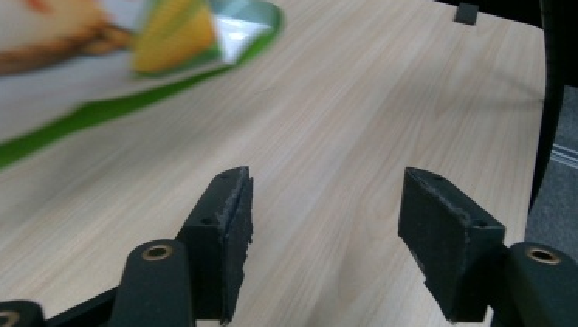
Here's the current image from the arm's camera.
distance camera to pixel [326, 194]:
0.191 meters
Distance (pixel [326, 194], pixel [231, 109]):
0.096 meters
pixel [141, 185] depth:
0.193 meters
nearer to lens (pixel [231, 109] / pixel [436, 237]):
Pixel [436, 237]
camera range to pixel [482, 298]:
0.073 meters
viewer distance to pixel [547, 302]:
0.052 meters
